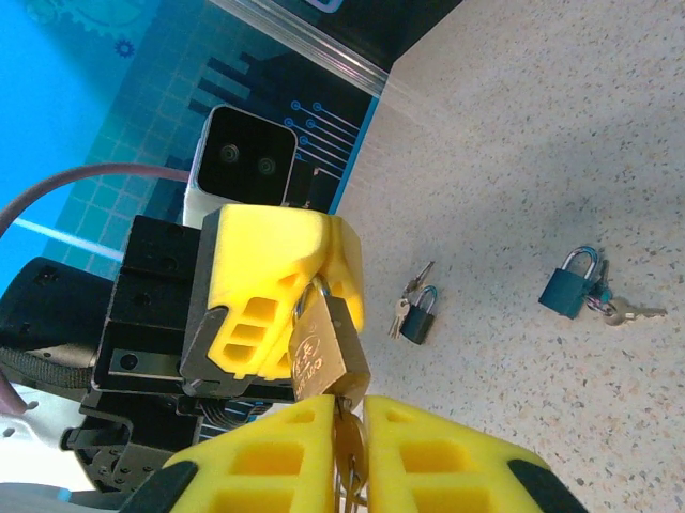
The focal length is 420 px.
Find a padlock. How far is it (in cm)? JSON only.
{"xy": [567, 289], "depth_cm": 24.0}
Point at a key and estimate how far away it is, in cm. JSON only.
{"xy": [619, 312], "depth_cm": 21.7}
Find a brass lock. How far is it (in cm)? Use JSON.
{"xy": [329, 363], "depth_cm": 9.4}
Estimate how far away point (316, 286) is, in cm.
11.3
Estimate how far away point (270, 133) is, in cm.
20.0
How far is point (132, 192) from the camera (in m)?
0.698
